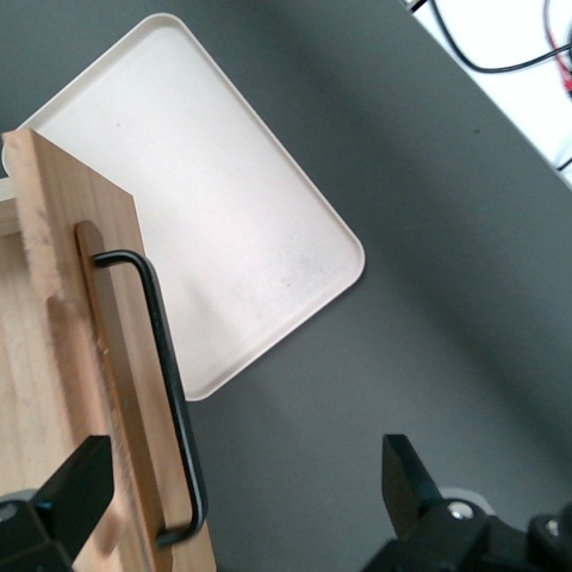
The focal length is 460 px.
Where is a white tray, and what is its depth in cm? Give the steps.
Pixel: (250, 250)
Edges: (81, 75), (285, 335)
Size in pixels = √((285 − 81)² + (335 − 75)²) = 330 px
Actual size ≈ 37.9 cm
Depth = focal length × actual size ÷ size in pixels = 460 × 37.9 ÷ 330 = 52.8 cm
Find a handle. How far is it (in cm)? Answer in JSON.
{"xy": [168, 536], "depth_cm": 21.6}
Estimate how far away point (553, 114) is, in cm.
48.5
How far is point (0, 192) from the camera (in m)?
0.232
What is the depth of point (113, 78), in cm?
52.7
